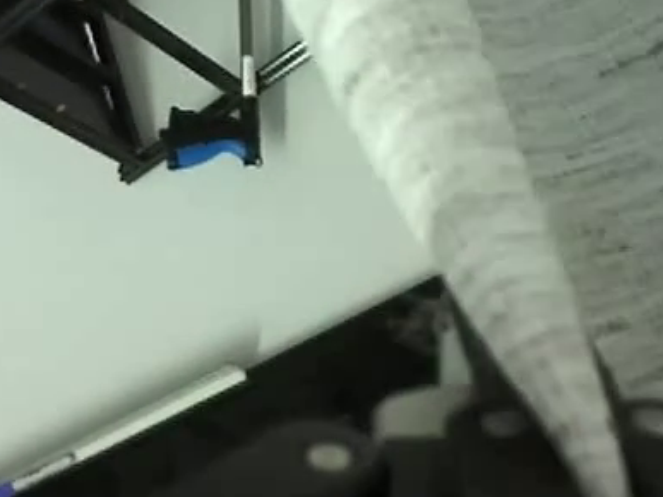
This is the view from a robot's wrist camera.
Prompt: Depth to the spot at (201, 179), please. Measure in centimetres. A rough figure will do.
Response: ~181 centimetres

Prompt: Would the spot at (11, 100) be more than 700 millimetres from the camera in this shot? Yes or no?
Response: yes

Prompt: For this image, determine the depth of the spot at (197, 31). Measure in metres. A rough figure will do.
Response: ~1.88 metres

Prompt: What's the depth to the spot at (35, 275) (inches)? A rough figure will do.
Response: ~74 inches

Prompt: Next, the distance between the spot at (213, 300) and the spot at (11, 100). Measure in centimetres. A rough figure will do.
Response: ~38 centimetres

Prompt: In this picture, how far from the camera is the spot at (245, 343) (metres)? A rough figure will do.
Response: ~1.69 metres

